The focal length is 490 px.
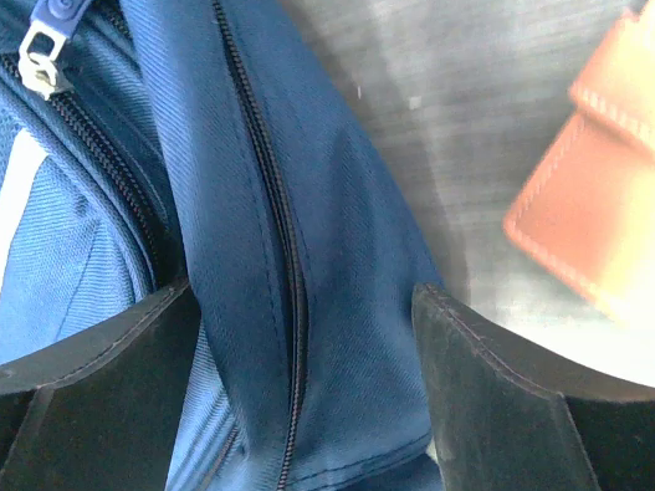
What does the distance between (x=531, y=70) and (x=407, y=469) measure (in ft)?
0.44

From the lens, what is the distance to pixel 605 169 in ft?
0.40

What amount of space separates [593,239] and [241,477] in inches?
4.83

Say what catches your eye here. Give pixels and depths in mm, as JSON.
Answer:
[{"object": "bench", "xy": [474, 44], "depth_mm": 146}, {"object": "student bag", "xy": [275, 156], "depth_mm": 135}]

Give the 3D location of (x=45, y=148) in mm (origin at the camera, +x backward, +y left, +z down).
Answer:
(-123, 74, -25)

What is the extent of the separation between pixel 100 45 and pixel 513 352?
12.6 centimetres

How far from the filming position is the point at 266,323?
0.14 metres

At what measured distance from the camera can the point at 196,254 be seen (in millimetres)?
120

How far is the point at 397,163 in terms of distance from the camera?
17.1 centimetres

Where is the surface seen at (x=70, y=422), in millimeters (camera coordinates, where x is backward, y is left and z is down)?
(-70, 37, 26)

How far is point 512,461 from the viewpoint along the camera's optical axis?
7.6cm

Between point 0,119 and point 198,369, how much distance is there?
97 millimetres

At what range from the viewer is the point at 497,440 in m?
0.08

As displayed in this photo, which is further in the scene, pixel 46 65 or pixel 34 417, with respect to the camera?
pixel 46 65

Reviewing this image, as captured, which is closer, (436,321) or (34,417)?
(34,417)

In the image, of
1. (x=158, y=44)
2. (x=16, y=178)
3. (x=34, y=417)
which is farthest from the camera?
(x=16, y=178)

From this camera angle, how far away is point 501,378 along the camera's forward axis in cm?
8.0

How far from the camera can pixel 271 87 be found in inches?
5.40
